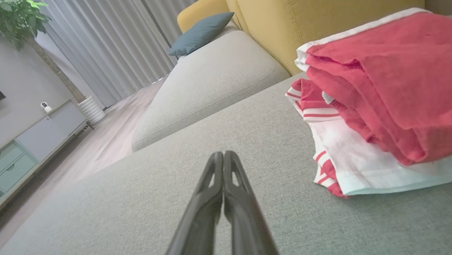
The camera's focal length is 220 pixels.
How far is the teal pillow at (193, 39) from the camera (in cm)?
171.8
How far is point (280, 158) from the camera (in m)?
0.246
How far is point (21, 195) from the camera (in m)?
2.173
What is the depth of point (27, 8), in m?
2.621
